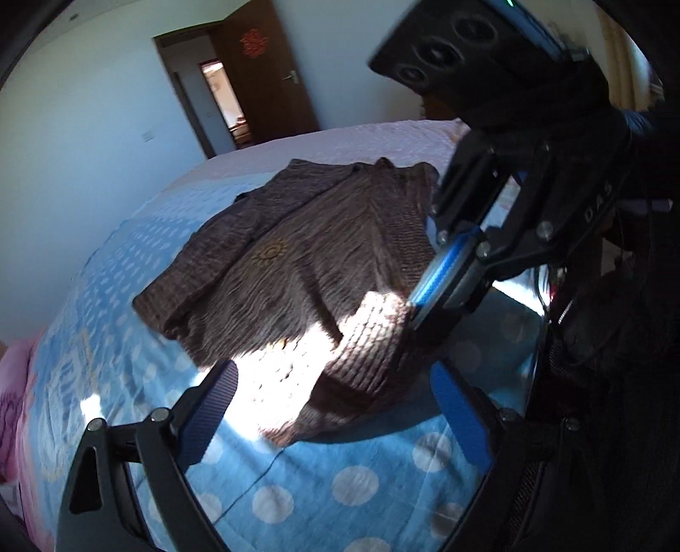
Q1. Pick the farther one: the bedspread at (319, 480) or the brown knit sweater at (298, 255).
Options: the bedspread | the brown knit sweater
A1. the brown knit sweater

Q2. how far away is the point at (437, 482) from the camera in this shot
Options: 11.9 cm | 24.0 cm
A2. 11.9 cm

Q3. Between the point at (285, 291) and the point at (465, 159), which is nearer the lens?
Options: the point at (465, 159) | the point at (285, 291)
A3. the point at (465, 159)

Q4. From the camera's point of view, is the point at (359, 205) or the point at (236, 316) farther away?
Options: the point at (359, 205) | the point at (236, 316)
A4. the point at (359, 205)

